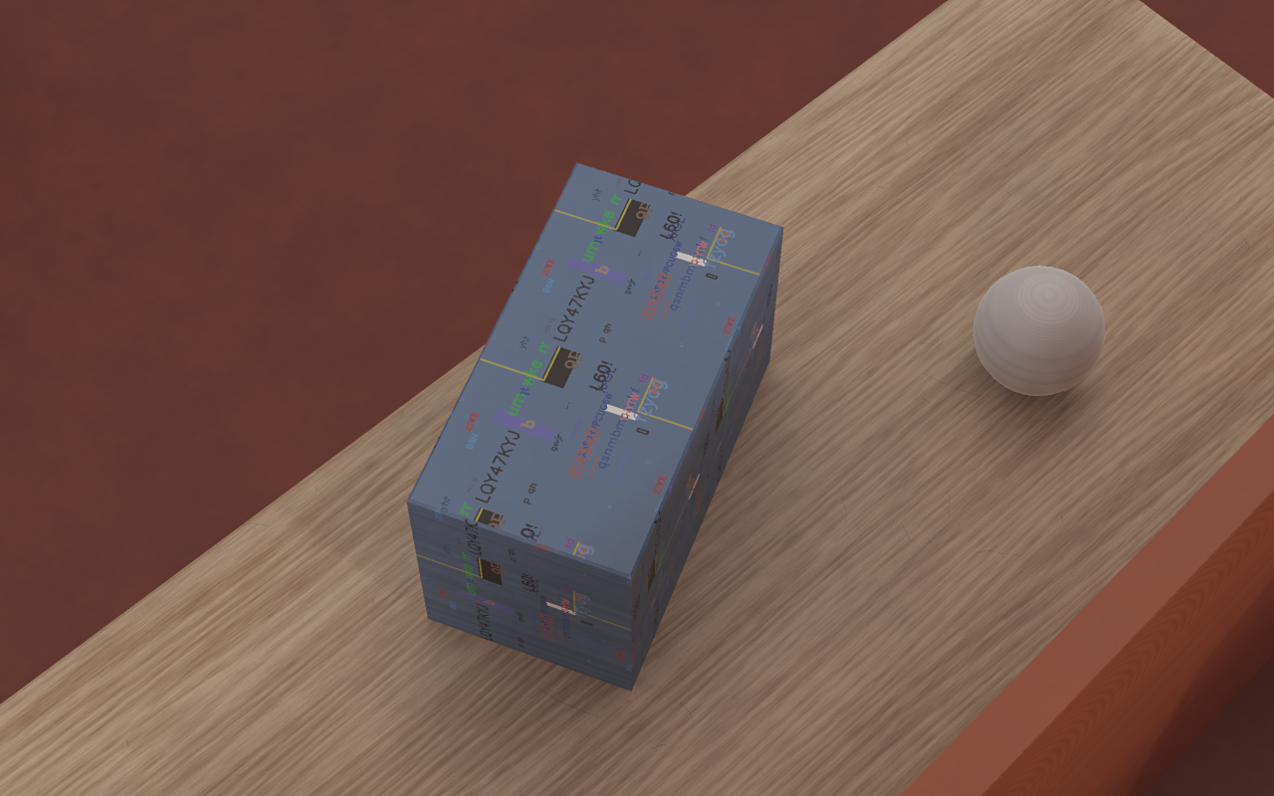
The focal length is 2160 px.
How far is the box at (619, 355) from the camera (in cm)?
62.2
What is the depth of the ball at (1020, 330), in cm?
64.3
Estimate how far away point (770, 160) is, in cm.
72.3
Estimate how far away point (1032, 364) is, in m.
0.648
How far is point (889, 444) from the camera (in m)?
0.666
